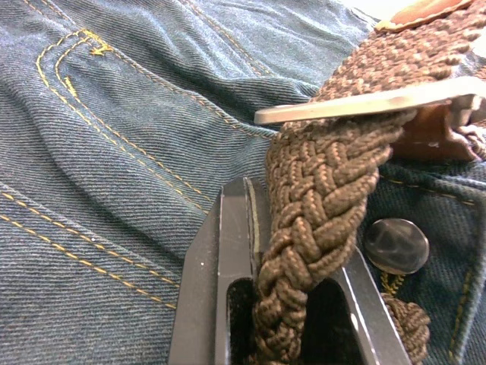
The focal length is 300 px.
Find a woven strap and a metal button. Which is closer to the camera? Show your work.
Woven strap: at (323, 163), depth ≈ 5.8 cm
Metal button: at (396, 243), depth ≈ 8.4 cm
Comparison: 5.8 < 8.4
Closer to the camera: woven strap
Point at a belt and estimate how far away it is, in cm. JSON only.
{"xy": [414, 112], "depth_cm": 5.5}
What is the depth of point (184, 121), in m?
0.12
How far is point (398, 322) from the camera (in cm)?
7.7
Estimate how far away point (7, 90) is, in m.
0.11
